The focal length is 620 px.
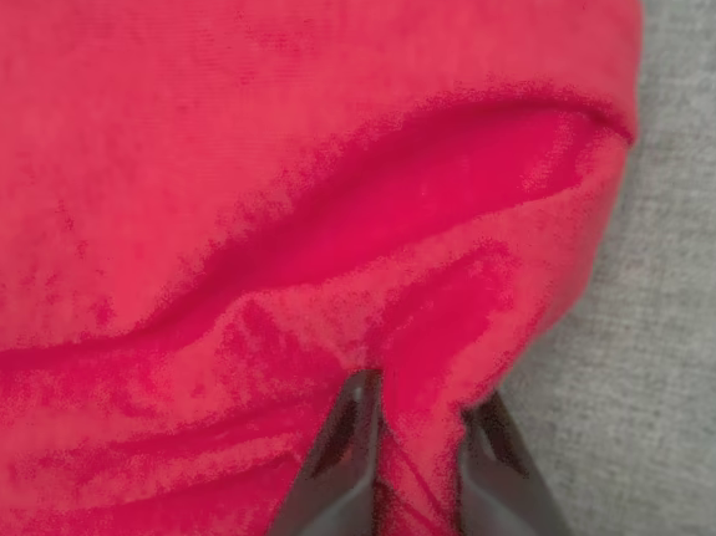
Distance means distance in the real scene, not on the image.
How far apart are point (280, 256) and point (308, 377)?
0.02 metres

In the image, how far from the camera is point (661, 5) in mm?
106

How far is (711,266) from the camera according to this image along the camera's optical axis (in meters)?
0.09

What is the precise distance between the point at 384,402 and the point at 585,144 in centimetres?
5.3

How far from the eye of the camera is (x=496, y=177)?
10.3 centimetres

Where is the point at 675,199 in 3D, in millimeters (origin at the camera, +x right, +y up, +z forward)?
(52, 11, 98)

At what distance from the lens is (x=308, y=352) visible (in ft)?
0.34

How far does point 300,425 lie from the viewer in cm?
10.1

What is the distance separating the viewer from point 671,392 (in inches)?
3.63

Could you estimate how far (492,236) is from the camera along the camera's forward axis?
0.09 m

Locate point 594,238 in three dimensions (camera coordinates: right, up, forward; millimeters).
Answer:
(38, 5, 98)

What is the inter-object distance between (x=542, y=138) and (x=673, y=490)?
6.0cm

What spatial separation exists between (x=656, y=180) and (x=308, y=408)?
6.9cm

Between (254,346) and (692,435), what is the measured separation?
0.07 m

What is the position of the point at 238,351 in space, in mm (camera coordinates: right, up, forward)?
(-20, -14, 105)

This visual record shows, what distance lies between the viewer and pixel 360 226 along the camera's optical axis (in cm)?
10.7

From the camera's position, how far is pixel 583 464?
95mm

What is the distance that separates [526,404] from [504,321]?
19mm
